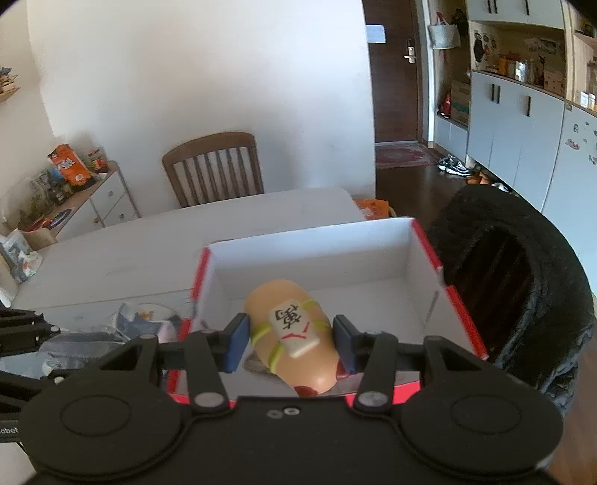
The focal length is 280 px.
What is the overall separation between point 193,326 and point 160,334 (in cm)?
9.2

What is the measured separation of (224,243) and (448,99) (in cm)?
269.6

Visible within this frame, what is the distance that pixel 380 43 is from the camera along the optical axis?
2.048m

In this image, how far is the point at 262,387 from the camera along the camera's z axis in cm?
30.0

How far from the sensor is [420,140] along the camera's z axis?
8.847 feet

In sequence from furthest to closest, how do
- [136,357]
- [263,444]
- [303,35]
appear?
1. [303,35]
2. [136,357]
3. [263,444]

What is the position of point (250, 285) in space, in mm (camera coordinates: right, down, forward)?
(-61, 44, 397)

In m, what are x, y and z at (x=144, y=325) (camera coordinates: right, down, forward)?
(-0.196, 0.093, 0.322)

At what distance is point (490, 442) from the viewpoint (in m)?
0.035

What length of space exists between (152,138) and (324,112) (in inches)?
31.63

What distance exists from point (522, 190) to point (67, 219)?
2.574 meters

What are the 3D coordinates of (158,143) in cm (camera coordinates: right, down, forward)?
(-63.0, -52.4, 112.3)

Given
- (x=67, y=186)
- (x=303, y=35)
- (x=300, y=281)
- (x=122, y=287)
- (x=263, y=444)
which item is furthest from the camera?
(x=67, y=186)

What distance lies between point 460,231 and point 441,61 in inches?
100.23

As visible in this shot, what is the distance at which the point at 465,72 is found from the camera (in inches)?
68.33

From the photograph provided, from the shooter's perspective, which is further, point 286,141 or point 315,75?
point 286,141

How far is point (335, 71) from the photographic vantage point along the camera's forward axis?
3.247ft

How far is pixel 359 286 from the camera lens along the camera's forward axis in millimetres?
398

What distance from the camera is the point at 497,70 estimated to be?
134.3 cm

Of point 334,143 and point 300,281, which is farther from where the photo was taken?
point 334,143

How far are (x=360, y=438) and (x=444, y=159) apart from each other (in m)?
2.705

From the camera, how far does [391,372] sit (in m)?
0.066

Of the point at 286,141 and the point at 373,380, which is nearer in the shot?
the point at 373,380
